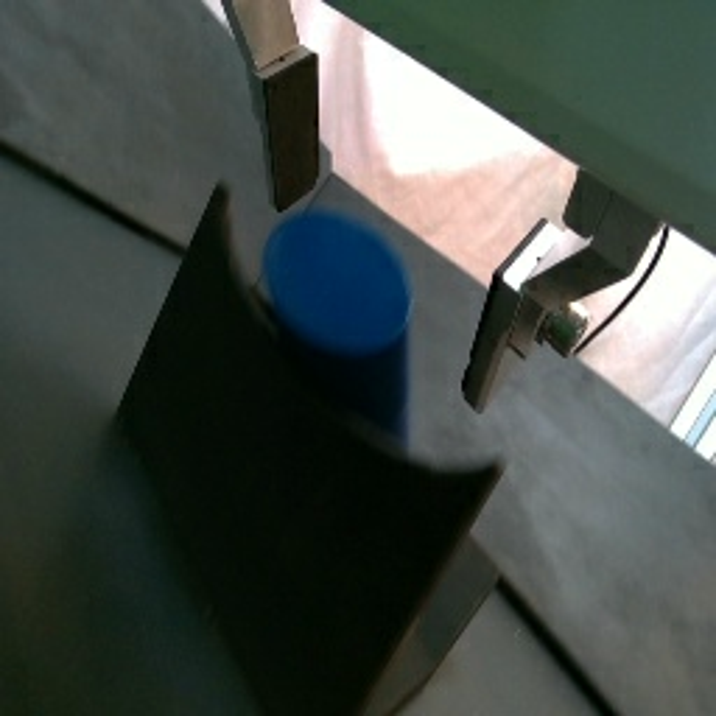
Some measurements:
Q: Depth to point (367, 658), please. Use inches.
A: 4.0 in
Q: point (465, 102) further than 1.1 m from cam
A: no
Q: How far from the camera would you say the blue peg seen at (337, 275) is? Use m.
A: 0.126 m
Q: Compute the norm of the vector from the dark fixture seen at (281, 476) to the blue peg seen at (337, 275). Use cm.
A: 4.5 cm
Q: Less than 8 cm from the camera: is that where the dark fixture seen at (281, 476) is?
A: no
